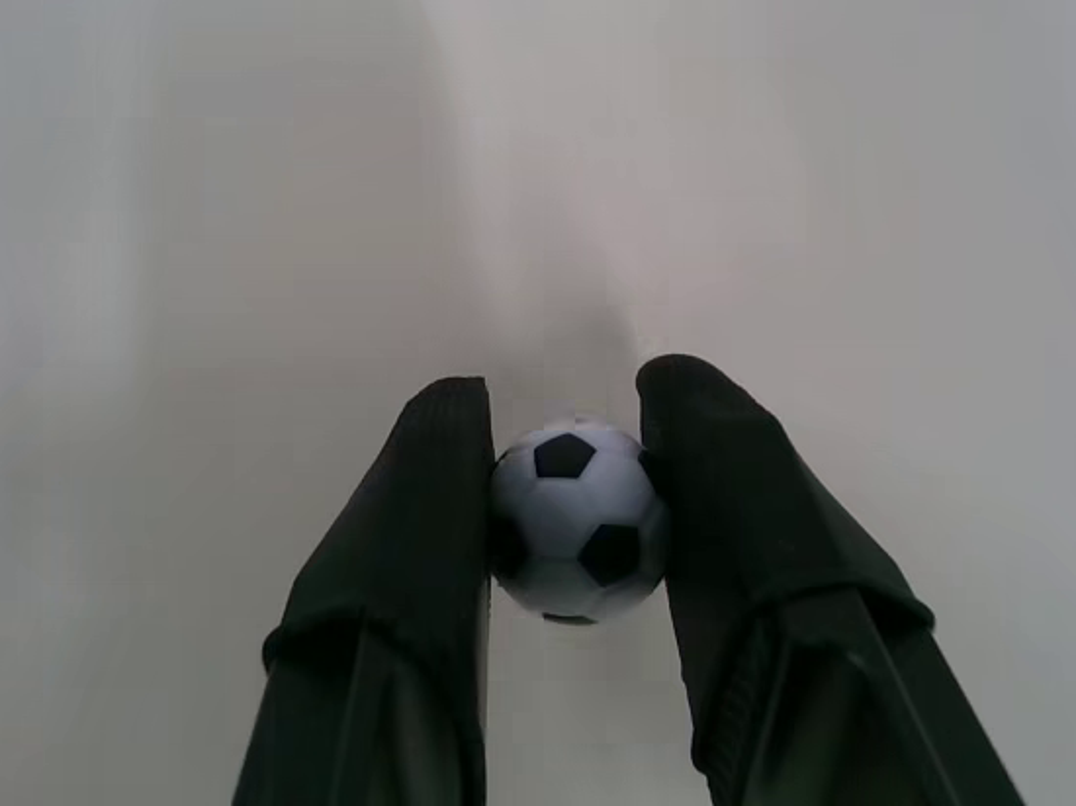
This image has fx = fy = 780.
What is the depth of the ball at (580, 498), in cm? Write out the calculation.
Physical size ≈ 2.1 cm
Endpoints: (580, 421), (580, 623)
Size in pixels = 623 − 421 = 202 px
Distance from the camera = focal length × physical size ÷ size in pixels = 780 × 2.1 ÷ 202 = 8.1 cm
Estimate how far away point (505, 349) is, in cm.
12.3
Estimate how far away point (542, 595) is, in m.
0.080
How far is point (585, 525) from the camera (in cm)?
7.8
